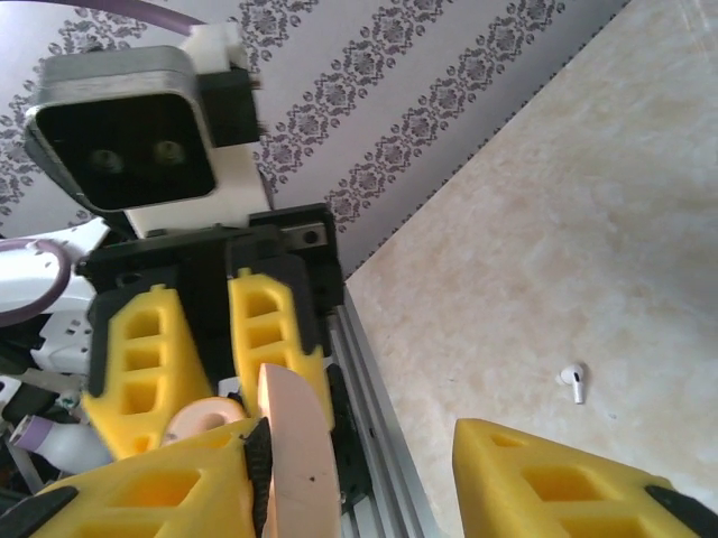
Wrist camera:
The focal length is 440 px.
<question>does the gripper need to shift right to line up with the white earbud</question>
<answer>yep</answer>
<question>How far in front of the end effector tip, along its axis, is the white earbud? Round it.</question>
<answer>about 0.22 m</answer>
